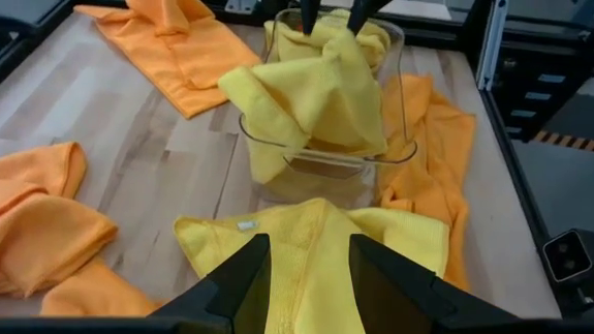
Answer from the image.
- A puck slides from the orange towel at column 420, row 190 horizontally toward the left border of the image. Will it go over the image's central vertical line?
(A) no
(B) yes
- B
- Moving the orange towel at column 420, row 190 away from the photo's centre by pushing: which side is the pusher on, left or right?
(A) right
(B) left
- B
